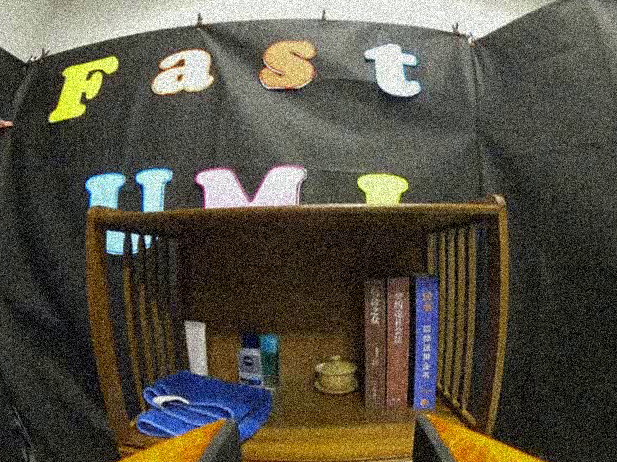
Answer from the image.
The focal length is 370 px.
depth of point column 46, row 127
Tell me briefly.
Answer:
Close to 118.7 cm.
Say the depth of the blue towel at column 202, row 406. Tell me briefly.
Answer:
49.6 cm from the camera.
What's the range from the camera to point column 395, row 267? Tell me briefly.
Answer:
78.6 cm, roughly.
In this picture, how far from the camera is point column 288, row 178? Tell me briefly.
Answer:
Point column 288, row 178 sits about 119.3 cm away.
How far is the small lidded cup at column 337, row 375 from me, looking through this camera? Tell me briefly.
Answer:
66.4 cm.
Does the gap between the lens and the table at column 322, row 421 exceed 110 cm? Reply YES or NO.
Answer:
NO
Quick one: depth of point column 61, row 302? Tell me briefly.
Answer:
Approximately 107.5 cm.
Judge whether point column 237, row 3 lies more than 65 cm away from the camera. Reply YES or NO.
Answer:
YES
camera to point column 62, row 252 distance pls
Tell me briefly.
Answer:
I'd say 110.5 cm.
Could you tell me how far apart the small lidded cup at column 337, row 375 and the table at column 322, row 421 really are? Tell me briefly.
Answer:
I get 13.3 cm.
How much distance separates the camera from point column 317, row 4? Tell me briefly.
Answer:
146.0 cm, roughly.
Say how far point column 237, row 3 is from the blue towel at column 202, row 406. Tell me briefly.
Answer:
Somewhere around 183.6 cm.
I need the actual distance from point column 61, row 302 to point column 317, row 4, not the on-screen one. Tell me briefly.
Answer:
approx 179.3 cm
